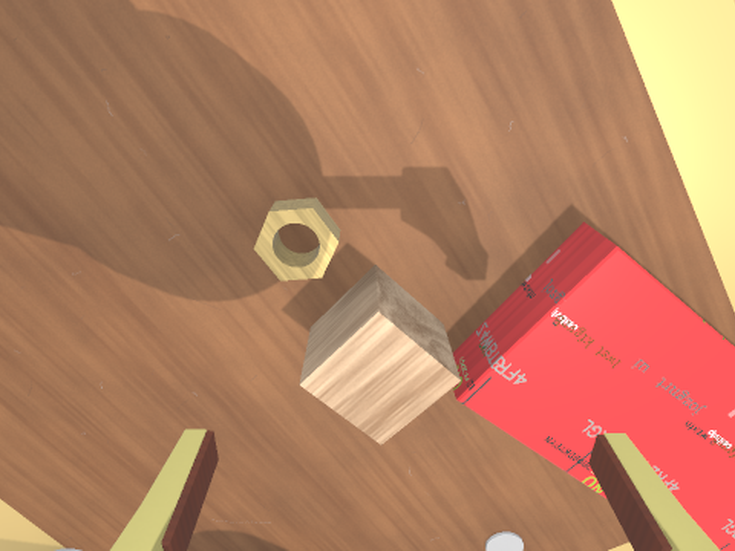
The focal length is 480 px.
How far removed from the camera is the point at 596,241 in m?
0.16

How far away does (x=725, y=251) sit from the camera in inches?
7.20

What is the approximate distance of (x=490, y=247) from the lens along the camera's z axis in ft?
0.59

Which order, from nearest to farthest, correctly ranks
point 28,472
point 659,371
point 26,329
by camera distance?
point 659,371 < point 26,329 < point 28,472

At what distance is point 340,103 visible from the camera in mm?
159

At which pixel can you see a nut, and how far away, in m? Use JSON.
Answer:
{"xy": [291, 259], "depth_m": 0.174}

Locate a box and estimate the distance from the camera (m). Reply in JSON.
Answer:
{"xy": [659, 391], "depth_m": 0.175}

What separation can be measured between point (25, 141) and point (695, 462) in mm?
274

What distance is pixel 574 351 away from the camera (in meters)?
0.17

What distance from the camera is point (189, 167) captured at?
0.549ft

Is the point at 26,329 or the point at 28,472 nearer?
the point at 26,329

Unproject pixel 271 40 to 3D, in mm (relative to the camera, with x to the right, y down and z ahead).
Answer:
(-30, -74, 152)

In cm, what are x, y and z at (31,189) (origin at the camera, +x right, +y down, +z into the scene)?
(-12.0, -3.1, 17.0)

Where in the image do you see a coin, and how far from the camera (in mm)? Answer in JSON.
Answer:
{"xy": [504, 542], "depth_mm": 244}

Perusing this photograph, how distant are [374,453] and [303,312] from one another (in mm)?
79

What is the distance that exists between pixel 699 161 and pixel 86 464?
0.28m

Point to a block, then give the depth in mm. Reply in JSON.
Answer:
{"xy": [378, 357], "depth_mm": 155}

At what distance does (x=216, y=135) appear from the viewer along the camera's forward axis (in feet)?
0.54

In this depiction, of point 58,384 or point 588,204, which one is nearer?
point 588,204

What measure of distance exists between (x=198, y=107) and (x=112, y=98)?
0.03 meters

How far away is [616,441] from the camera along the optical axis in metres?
0.12
